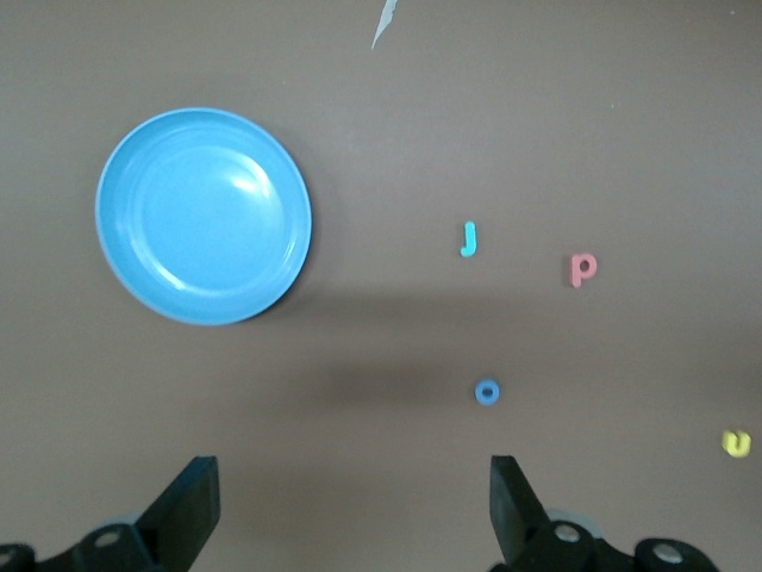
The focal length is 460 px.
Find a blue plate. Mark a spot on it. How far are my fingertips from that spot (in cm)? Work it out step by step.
Where the fingertips would meet: pixel (355, 465), depth ≈ 16.4 cm
Blue plate: pixel (205, 213), depth ≈ 44.1 cm
Ahead = object depth - fingertip depth = 44.1 - 16.4 = 27.7 cm
Right of the fingertips ≈ -16.2 cm
Down from the fingertips ≈ -13.6 cm
Straight-line distance = √(ahead² + right² + down²) = √(27.7² + (-16.2)² + (-13.6)²) = 34.9 cm
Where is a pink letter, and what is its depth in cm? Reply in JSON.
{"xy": [584, 262], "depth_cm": 46.1}
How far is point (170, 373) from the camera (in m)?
0.471
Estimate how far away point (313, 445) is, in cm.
48.5
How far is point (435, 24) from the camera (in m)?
0.424
